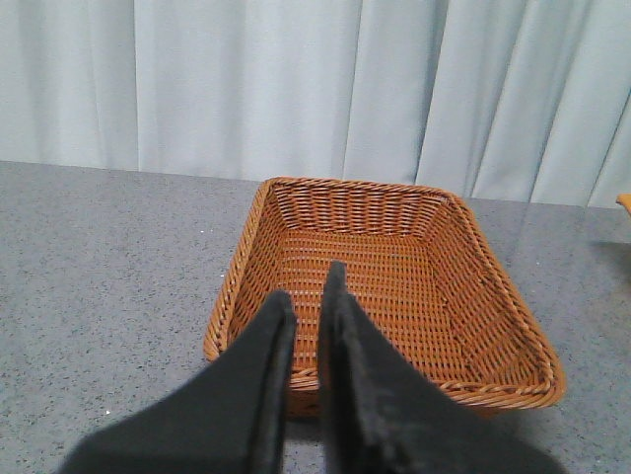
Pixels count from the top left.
Q1. between the spot at pixel (415, 268) and the spot at pixel (440, 327) which is further from camera
Reply in plain English.
A1. Depth comparison of the spot at pixel (415, 268) and the spot at pixel (440, 327): the farther is the spot at pixel (415, 268).

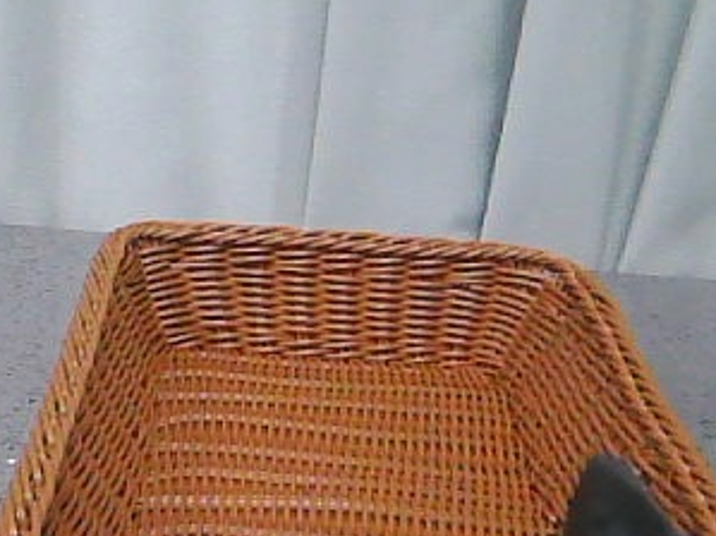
Q2. between the spot at pixel (619, 163) and the spot at pixel (535, 376) which is further from camera
Reply in plain English.
A2. Depth comparison of the spot at pixel (619, 163) and the spot at pixel (535, 376): the farther is the spot at pixel (619, 163).

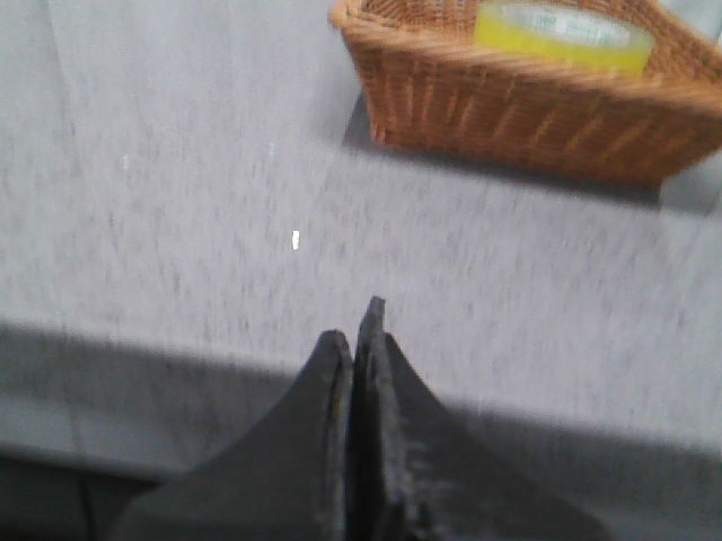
Q3. between the spot at pixel (517, 149) and the spot at pixel (644, 311) which is further from camera
Reply in plain English.
A3. Depth comparison of the spot at pixel (517, 149) and the spot at pixel (644, 311): the farther is the spot at pixel (517, 149).

